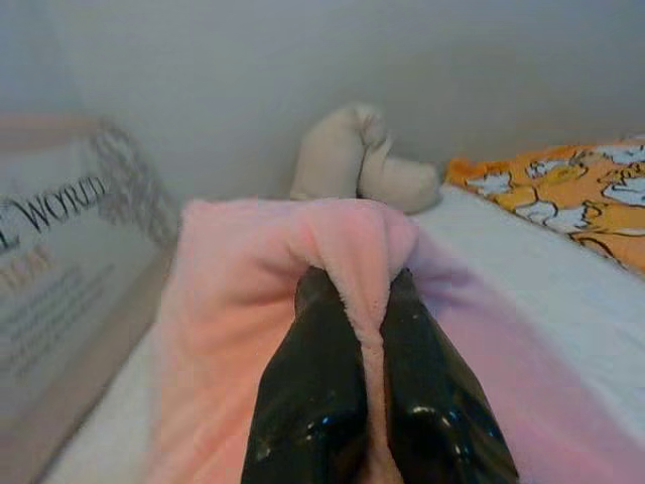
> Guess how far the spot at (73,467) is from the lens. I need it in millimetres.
492
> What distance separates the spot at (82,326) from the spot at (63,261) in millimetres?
121
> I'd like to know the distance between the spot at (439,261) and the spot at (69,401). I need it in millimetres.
631
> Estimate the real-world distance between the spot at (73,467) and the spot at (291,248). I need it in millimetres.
560
